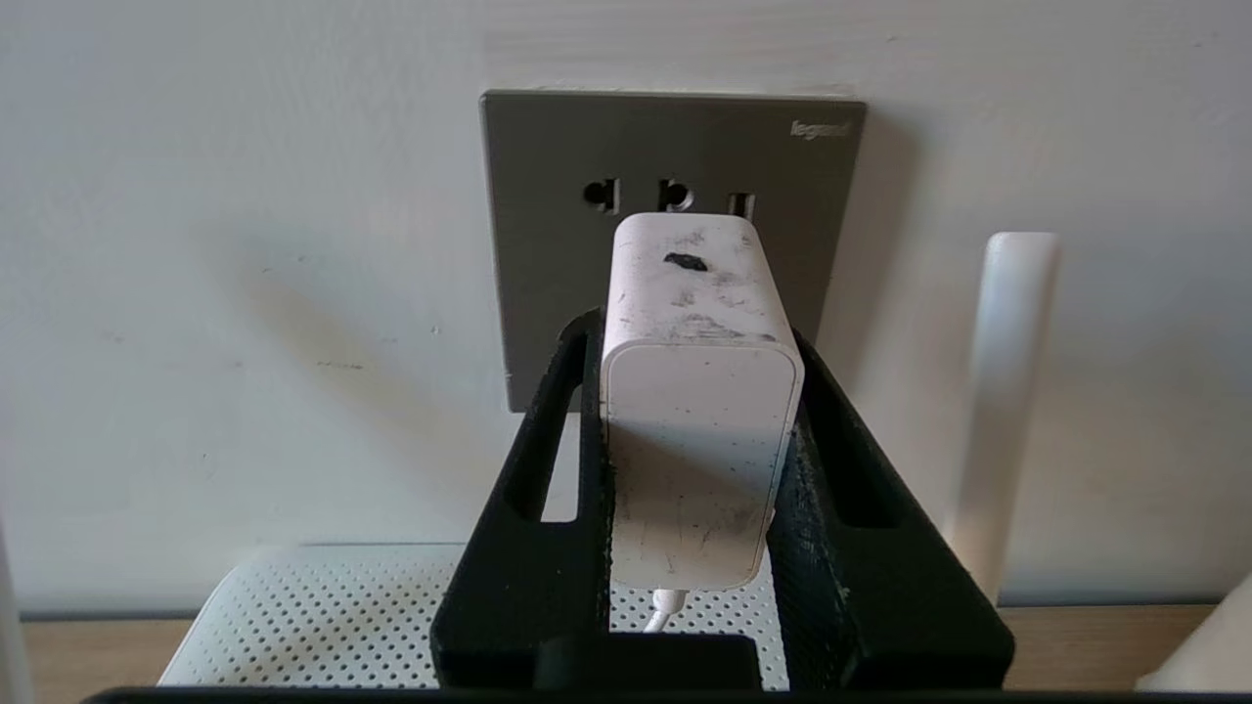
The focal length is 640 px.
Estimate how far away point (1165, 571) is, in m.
0.254
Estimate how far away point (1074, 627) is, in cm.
24.6
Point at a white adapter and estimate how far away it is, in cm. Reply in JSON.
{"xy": [701, 365], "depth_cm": 9.2}
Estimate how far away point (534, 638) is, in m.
0.067
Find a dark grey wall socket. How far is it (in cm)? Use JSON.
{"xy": [602, 157], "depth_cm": 15.1}
